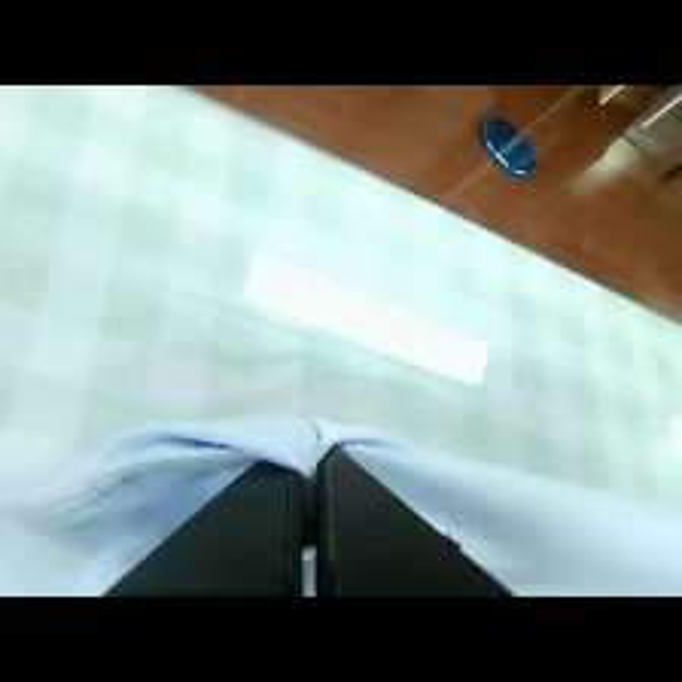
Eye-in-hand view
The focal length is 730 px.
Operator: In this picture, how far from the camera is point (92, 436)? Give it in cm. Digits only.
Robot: 44.3
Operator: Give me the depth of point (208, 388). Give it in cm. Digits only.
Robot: 50.3
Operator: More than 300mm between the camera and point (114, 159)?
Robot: Yep
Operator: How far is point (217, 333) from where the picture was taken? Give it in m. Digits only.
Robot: 0.529
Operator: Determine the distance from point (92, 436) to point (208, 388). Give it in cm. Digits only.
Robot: 9.0
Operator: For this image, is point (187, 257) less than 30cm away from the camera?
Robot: Nope
